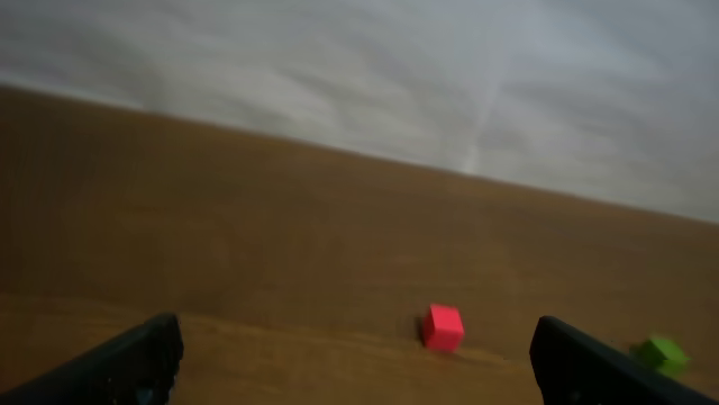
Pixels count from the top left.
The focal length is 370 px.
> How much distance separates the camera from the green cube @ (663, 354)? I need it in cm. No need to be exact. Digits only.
34
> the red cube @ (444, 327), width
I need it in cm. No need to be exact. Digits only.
3
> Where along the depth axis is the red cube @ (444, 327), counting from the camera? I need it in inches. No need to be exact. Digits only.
12
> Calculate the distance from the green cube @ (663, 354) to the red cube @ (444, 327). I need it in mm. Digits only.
221
